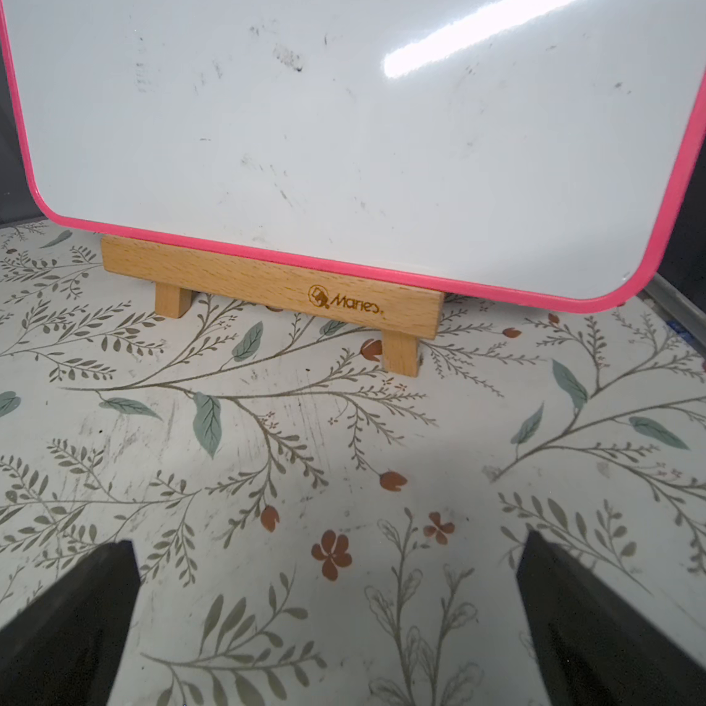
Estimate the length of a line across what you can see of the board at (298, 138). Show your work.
Actual size: about 35.1 cm
Edge pixels: (20, 138), (702, 138)
Size in pixels = 702 - 20 = 682 px
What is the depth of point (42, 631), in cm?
6.9
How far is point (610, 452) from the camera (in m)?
0.200
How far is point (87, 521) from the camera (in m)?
0.196
